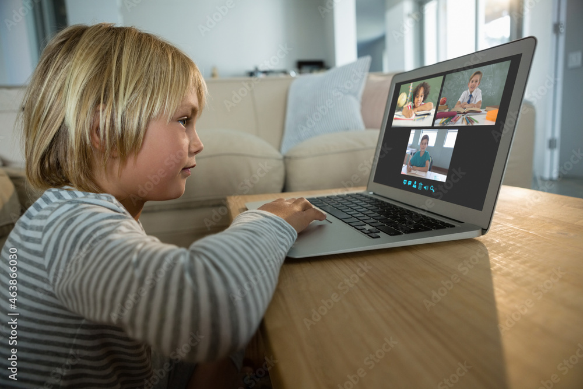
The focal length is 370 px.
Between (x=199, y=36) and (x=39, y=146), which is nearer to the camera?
(x=39, y=146)

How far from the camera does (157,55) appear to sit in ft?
1.76

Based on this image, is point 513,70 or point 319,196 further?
point 319,196

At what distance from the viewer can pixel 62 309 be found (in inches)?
16.1

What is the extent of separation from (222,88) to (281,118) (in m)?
0.37

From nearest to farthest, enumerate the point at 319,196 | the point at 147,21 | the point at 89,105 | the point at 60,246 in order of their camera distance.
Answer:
the point at 60,246
the point at 89,105
the point at 319,196
the point at 147,21

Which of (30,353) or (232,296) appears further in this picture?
(30,353)

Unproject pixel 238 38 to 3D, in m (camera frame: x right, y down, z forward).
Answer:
(-0.85, -2.49, 5.85)

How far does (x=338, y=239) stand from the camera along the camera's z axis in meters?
0.49

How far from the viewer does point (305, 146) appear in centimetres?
147

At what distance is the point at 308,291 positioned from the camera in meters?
0.36

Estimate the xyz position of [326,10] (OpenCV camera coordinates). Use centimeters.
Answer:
(56, -291, 577)

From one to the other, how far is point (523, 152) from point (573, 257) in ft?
4.09

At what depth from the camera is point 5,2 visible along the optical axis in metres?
3.38

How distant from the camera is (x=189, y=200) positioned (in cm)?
138

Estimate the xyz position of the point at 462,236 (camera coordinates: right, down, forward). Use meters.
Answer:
(0.23, 0.06, 0.50)

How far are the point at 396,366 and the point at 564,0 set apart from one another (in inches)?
178

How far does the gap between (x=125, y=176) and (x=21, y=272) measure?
0.58ft

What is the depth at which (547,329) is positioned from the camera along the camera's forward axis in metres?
0.27

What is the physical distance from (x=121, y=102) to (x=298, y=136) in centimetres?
143

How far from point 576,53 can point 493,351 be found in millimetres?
4285

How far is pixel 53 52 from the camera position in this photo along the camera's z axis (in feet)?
1.63

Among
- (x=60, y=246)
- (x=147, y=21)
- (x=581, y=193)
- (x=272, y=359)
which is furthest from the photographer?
(x=147, y=21)
